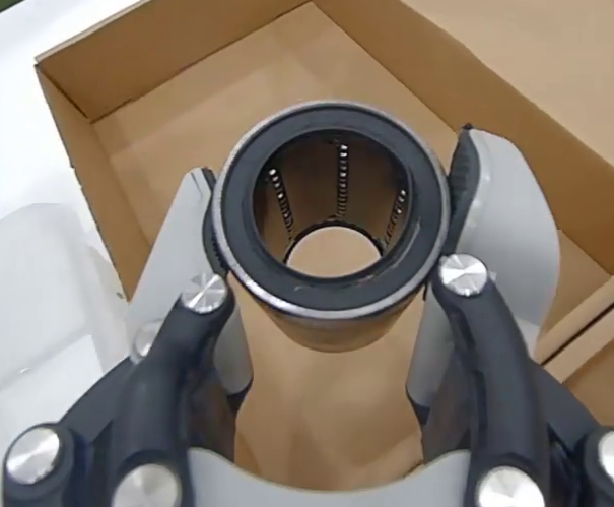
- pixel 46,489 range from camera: 3in
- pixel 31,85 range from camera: 16in
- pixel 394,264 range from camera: 4in
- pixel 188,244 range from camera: 4in
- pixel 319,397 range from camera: 10in
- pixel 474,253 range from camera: 4in
